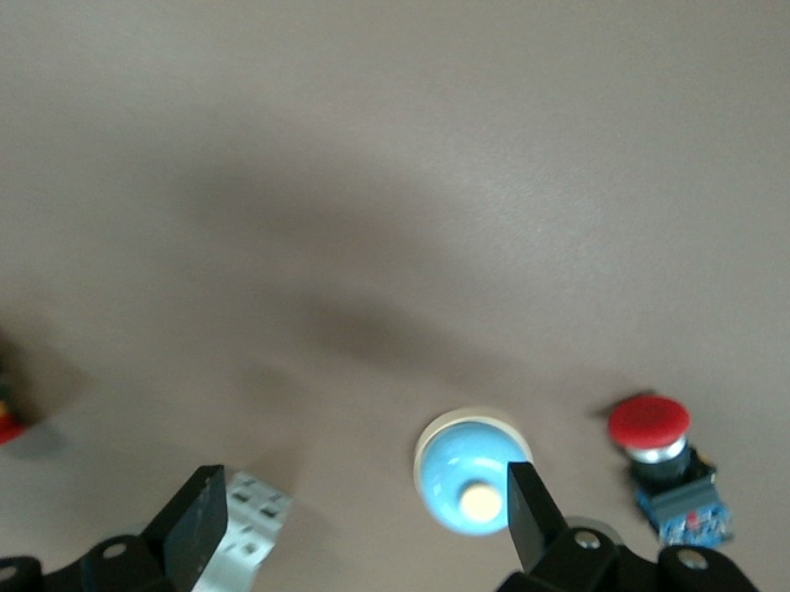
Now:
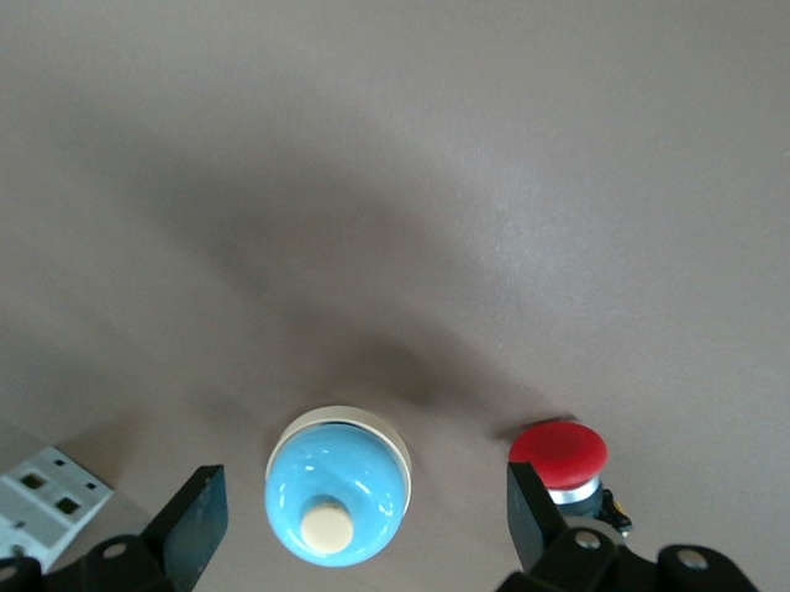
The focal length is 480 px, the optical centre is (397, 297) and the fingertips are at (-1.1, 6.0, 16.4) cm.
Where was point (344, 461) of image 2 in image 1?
[480, 451]
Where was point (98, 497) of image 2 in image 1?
[284, 504]
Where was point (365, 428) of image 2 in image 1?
[486, 423]
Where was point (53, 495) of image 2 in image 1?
[259, 505]
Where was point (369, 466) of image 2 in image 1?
[498, 452]
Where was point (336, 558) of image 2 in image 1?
[488, 525]
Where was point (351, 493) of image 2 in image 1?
[491, 474]
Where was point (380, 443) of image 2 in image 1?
[501, 432]
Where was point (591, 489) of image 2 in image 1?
[680, 446]
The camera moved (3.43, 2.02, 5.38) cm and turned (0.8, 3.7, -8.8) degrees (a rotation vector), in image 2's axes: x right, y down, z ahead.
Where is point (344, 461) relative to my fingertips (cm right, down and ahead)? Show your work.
Same point in image 1: (480, 451)
Lens distortion: small
With the camera's turn undone = (480, 451) rotated by (-0.8, -3.7, 8.8) degrees = (424, 466)
Shift in x = 424 - 344 = 80 px
Pixels from centre = 424 - 397 = 27 px
Depth = (focal length * move right - pixels from centre * move ahead) / shift = (480 * 3.43 - 27 * 5.38) / 80 = (1646.4 - 145.26) / 80 = 1501.14 / 80 = 18.8 cm
Right of the camera = (x - centre x) * depth / focal length = (344 - 397) * 18.8 / 480 = -2.1 cm
Down from the camera = (y - centre y) * depth / focal length = (461 - 297) * 18.8 / 480 = 6.4 cm
Offset = (right, down, depth) - fingertips = (-2.1, 6.4, 18.8) - (-1.1, 6.0, 16.4) = (-1.0, 0.4, 2.4) cm
Between the fingers? no
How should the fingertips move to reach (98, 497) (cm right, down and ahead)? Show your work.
Same point in image 1: (284, 504)
Lens distortion: small
With the camera's turn undone = (284, 504) rotated by (-0.8, -3.7, 8.8) degrees = (218, 493)
Shift in x = 218 - 98 = 120 px
Pixels from centre = 218 - 397 = -179 px
Depth = (focal length * move right - pixels from centre * move ahead) / shift = (480 * 3.43 - (-179) * 5.38) / 120 = (1646.4 - (-963.02)) / 120 = 2609.42 / 120 = 21.7 cm
Right of the camera ~ -13.7 cm
Down from the camera ~ 9.2 cm
Offset = (right, down, depth) - fingertips = (-13.7, 9.2, 21.7) - (-1.1, 6.0, 16.4) = (-12.6, 3.2, 5.3) cm
Between the fingers? no
